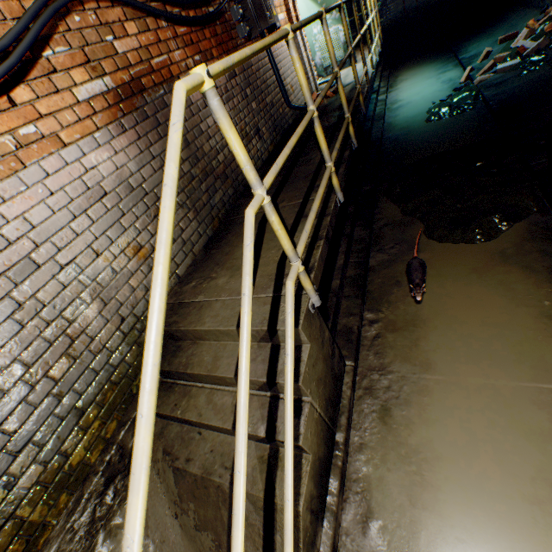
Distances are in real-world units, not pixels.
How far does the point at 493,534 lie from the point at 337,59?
29.4 ft

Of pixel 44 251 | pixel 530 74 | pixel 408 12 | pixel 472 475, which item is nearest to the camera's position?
pixel 472 475

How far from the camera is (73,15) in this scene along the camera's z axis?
195 cm

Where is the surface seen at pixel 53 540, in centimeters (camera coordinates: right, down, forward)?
(-128, 152, 159)

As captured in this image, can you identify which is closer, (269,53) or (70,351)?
(70,351)

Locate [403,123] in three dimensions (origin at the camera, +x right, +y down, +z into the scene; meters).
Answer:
(2.58, -3.09, 5.60)

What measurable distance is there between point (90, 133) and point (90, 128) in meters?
0.04

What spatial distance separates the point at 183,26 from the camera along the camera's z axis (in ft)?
9.61

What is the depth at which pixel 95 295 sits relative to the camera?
196 centimetres

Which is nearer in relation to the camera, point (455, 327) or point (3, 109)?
point (3, 109)

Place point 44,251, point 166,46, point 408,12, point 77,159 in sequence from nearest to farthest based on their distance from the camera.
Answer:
point 44,251
point 77,159
point 166,46
point 408,12

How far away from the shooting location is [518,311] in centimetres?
210

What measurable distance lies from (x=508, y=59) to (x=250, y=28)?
15.5 feet

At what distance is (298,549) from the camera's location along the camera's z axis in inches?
53.9

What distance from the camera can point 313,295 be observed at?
1.72 m

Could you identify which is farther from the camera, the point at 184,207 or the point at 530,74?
the point at 530,74

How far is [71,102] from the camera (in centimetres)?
192

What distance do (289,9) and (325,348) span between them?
22.2 feet

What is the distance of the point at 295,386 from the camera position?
61.7 inches

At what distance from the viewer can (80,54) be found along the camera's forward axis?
1.99 meters

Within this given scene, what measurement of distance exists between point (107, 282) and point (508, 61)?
741cm

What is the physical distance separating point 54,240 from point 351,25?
14.7m

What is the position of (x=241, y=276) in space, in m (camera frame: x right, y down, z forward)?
(-0.28, 0.00, 2.23)
